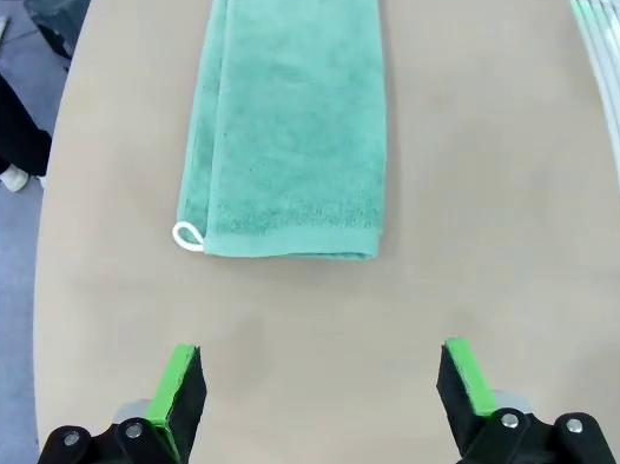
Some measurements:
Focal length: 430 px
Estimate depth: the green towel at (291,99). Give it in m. 0.380 m
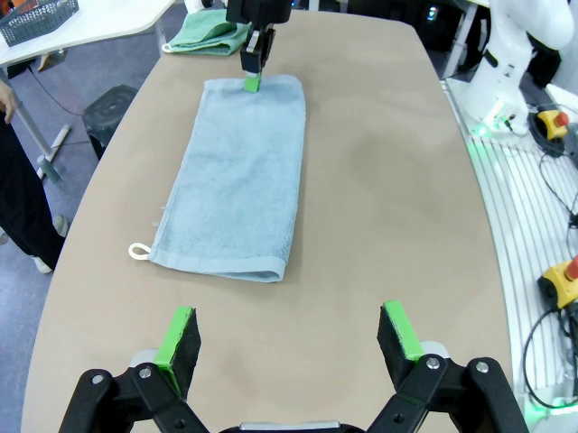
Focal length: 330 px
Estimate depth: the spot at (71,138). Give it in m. 1.751 m
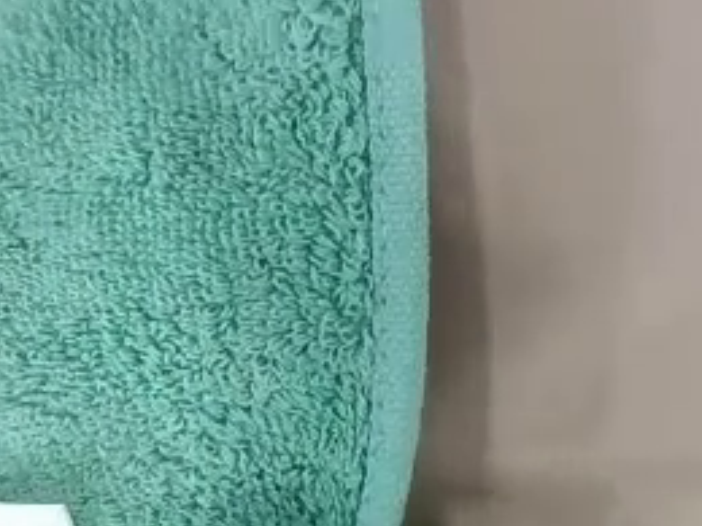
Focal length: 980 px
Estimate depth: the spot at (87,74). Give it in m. 0.125 m
